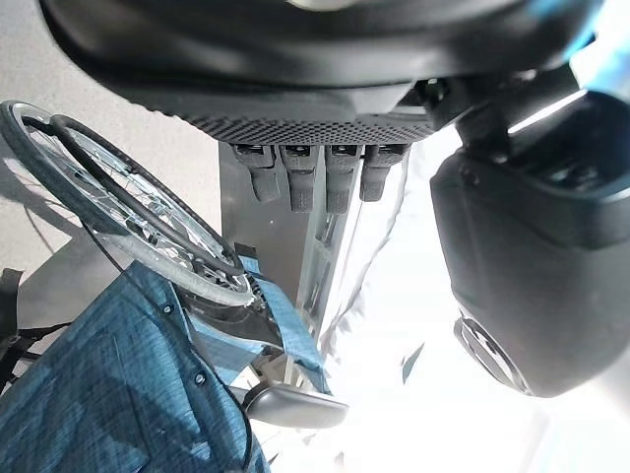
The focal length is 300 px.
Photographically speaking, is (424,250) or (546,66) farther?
(424,250)

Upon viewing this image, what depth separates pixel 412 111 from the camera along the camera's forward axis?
0.063 meters

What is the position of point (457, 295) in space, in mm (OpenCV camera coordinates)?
(35, 14, 82)

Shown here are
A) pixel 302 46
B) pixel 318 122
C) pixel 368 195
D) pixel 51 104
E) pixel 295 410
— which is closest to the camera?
pixel 302 46

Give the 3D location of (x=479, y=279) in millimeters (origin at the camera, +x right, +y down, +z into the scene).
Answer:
(34, 8, 68)

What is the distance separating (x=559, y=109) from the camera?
0.052 metres

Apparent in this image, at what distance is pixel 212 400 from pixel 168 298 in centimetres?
20.1

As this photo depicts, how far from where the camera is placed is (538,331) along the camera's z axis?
0.197 ft

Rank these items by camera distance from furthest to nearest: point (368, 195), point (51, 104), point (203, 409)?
1. point (51, 104)
2. point (203, 409)
3. point (368, 195)

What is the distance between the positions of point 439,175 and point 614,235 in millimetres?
33

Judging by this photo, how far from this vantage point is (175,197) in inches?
30.17

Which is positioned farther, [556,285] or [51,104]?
[51,104]

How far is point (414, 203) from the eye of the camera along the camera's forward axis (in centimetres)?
50.9

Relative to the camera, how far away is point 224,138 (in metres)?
0.088

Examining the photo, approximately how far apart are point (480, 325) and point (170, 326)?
459mm

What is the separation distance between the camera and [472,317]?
3.08 inches

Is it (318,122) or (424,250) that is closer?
(318,122)

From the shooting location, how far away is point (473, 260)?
2.63 inches

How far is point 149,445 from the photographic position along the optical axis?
1.028 ft

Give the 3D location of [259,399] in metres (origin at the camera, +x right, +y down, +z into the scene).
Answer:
(-0.094, 0.213, 0.411)

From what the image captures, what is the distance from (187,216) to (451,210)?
783 millimetres

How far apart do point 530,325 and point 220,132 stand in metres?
0.087

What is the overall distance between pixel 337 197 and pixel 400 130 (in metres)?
0.106
